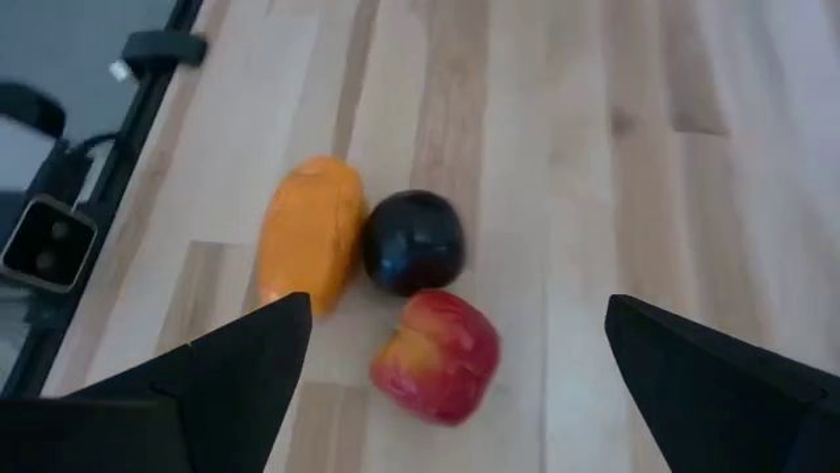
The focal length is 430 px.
(1) Sweeping a ruler's edge bottom-to-top across the picture, which object does it meet first, the red-yellow ball or the dark purple plum?
1: the red-yellow ball
2: the dark purple plum
Solution: 1
(2) When handing tools across in bottom-to-top image order, which of the dark purple plum or the red-yellow ball passes over last?
1: the dark purple plum
2: the red-yellow ball
Solution: 1
